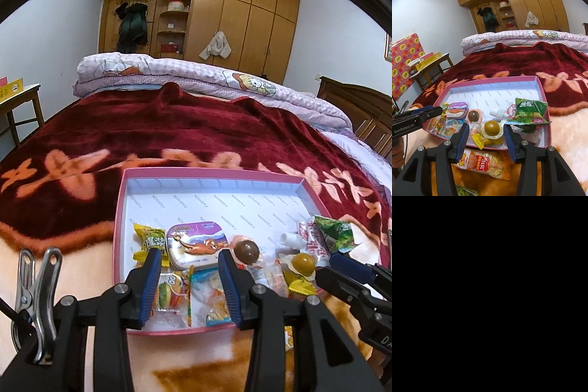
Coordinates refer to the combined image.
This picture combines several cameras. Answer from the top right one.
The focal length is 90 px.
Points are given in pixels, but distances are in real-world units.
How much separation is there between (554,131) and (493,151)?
11.8cm

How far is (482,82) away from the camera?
26.3 centimetres

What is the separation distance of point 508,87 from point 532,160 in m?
0.21

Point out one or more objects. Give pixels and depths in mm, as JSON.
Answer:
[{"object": "orange rice-cracker bag", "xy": [483, 163], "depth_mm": 114}, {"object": "shallow pink cardboard tray", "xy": [531, 91], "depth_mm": 221}]

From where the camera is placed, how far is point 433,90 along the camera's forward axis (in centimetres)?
39.9

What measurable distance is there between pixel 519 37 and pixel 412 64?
142.2 cm

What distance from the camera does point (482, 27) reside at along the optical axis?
2615 millimetres

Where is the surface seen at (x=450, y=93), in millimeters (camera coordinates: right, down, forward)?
(-138, -15, 304)

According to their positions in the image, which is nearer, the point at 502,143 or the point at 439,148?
the point at 439,148

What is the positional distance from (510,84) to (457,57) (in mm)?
2162

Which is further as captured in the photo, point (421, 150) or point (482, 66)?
point (482, 66)

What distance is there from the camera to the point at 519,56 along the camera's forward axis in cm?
47.4

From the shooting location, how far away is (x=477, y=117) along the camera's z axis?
0.633 ft

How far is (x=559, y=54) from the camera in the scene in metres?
0.40

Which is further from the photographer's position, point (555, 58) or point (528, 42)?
point (528, 42)

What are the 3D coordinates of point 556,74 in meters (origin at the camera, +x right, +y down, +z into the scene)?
(0.237, -0.084, 0.259)

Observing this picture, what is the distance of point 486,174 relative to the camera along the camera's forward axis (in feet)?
0.36

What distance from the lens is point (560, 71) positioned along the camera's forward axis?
0.27 metres
